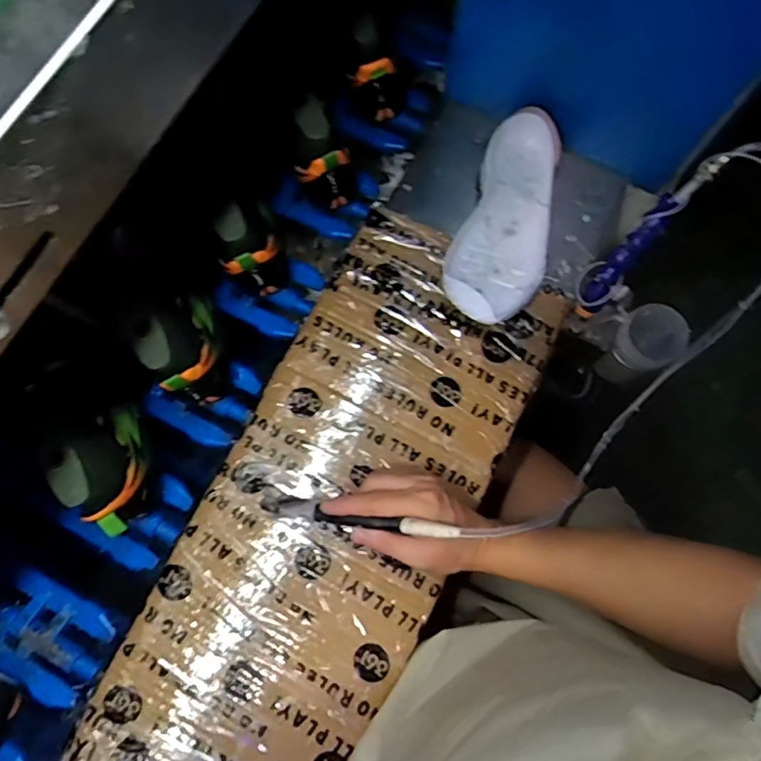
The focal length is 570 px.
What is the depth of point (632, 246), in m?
0.540
